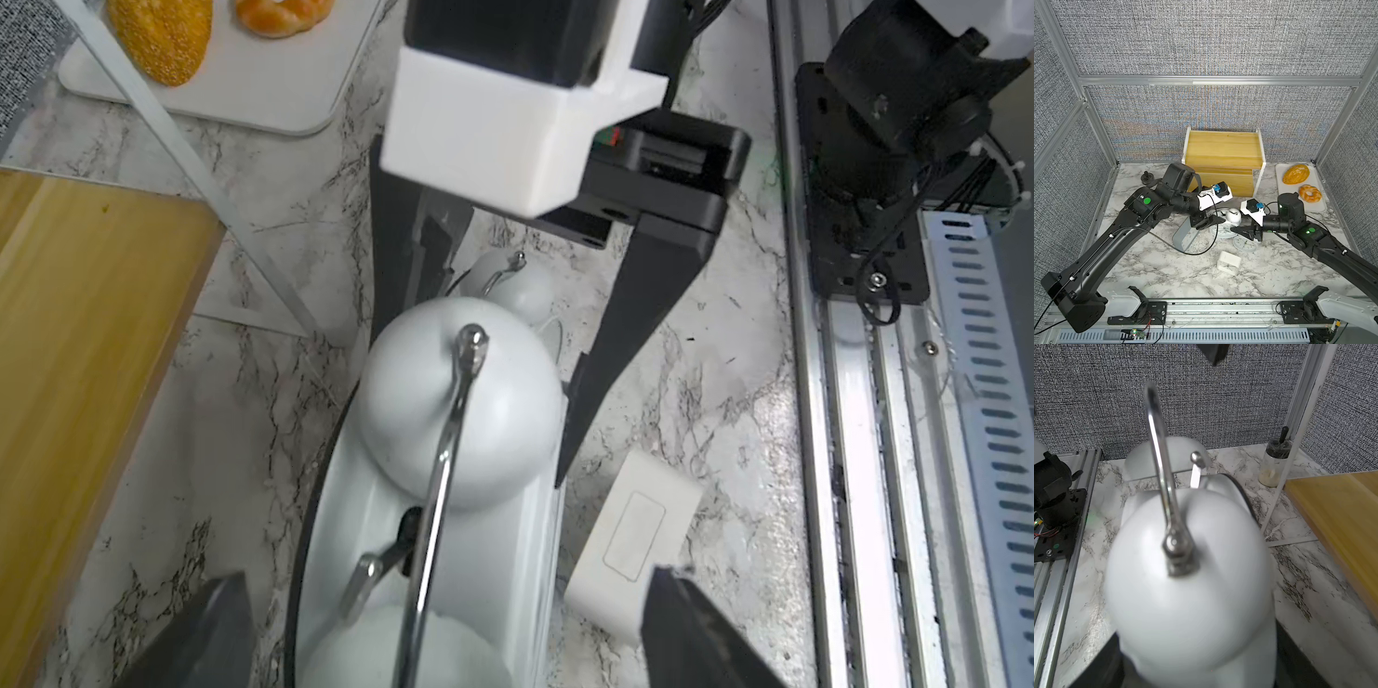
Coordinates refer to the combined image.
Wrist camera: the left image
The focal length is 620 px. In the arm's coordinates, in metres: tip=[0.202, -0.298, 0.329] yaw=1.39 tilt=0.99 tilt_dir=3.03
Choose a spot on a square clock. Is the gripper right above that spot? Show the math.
Square clock: pixel (633, 537)
Spot straight below the gripper: (498, 624)
Error right in the picture ≈ 0.071 m
Error up in the picture ≈ 0.033 m
Picture right, in the arm's axes = (cos(yaw), sin(yaw)) = (cos(1.39), sin(1.39)) = (0.180, 0.984)
Picture up, in the arm's axes = (-sin(yaw), cos(yaw)) = (-0.984, 0.180)
Move = error right * picture right + error up * picture up = 0.071 * (0.180, 0.984) + 0.033 * (-0.984, 0.180) = (-0.020, 0.076) m
Goal = tip + move = (0.202, -0.298) + (-0.020, 0.076) = (0.182, -0.222) m
Length of the move = sqrt((-0.020)^2 + 0.076^2) = 0.079 m
Lined up (within 0.02 m)? 0.079 >= 0.02, so no
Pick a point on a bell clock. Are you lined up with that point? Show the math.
Bell clock: pixel (498, 420)
Spot straight below the gripper: (498, 624)
Error right in the picture ≈ 0.011 m
Error up in the picture ≈ 0.035 m
Picture right, in the arm's axes = (cos(yaw), sin(yaw)) = (cos(1.39), sin(1.39)) = (0.180, 0.984)
Picture up, in the arm's axes = (-sin(yaw), cos(yaw)) = (-0.984, 0.180)
Move = error right * picture right + error up * picture up = 0.011 * (0.180, 0.984) + 0.035 * (-0.984, 0.180) = (-0.032, 0.017) m
Goal = tip + move = (0.202, -0.298) + (-0.032, 0.017) = (0.170, -0.281) m
Length of the move = sqrt((-0.032)^2 + 0.017^2) = 0.036 m
Lined up (within 0.02 m)? 0.036 >= 0.02, so no
